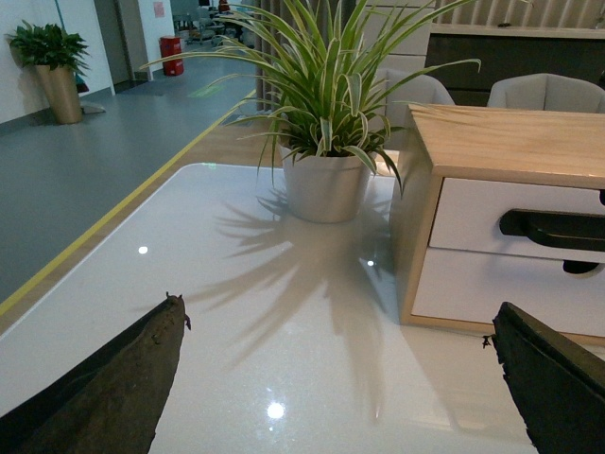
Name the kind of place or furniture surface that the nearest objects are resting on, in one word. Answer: Table
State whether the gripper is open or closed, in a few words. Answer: It is open.
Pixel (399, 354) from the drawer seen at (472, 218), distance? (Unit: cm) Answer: around 17.2 cm
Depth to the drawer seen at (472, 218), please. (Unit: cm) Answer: around 37.7 cm
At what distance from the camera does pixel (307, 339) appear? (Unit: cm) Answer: around 44.9 cm
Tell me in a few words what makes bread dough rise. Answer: Gas produced by yeast
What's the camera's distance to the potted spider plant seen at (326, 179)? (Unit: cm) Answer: around 61.6 cm
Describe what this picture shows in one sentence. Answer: A leafy plant in a pale pot stands beside a wooden cabinet with white drawer fronts on a glossy white surface, with a large indoor space behind them.
